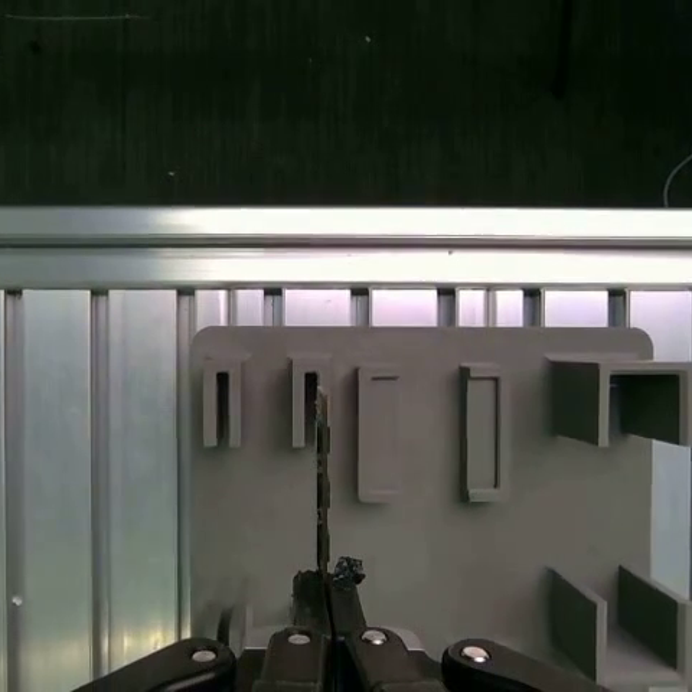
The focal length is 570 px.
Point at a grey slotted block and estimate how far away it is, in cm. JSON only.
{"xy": [457, 562], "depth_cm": 25.4}
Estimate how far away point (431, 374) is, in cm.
25.2
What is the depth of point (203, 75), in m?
1.04
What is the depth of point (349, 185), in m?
1.05
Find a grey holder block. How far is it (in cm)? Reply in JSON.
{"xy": [653, 395], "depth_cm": 23.3}
